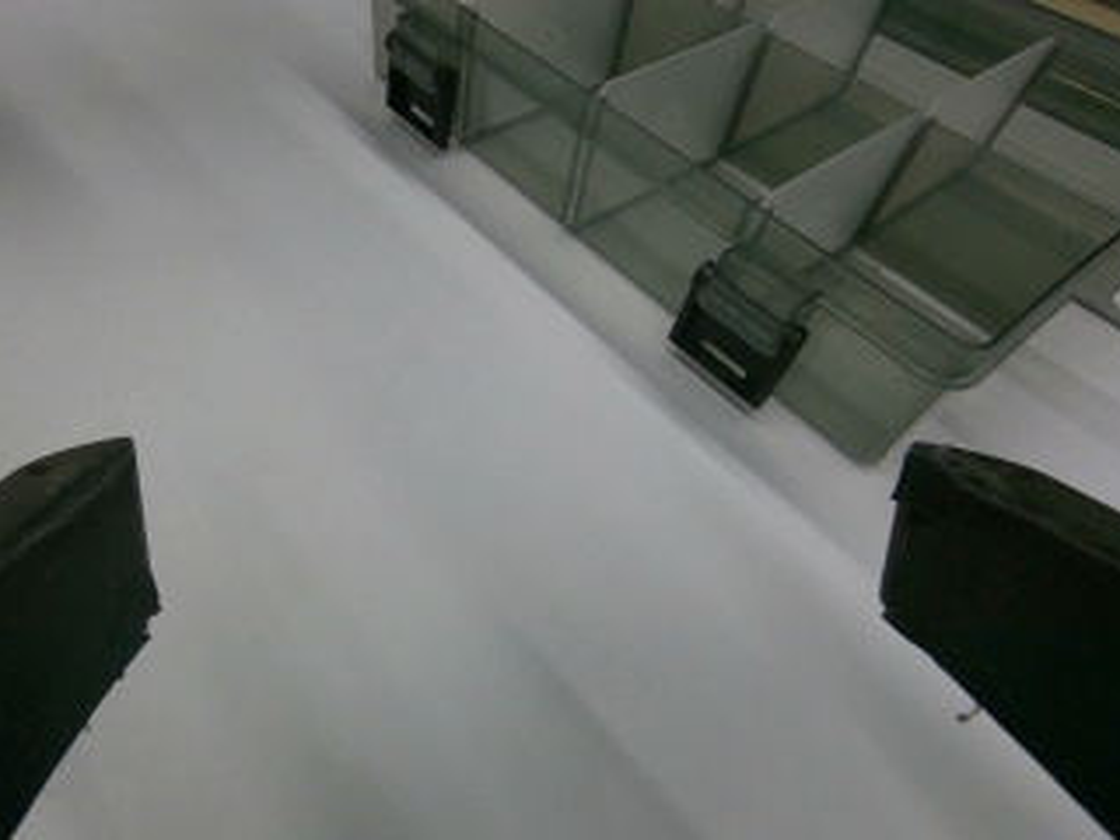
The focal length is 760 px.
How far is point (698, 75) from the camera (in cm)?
19.6
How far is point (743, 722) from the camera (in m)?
0.14
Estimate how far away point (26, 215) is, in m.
0.20
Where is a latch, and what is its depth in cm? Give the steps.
Position in the image: (743, 341)
Opposite edges: (687, 297), (794, 357)
Size in pixels = √((794 − 687)² + (357 − 297)²) = 123 px
Physical size ≈ 2.6 cm
Depth = focal length × physical size / size in pixels = 760 × 2.6 / 123 = 16.1 cm
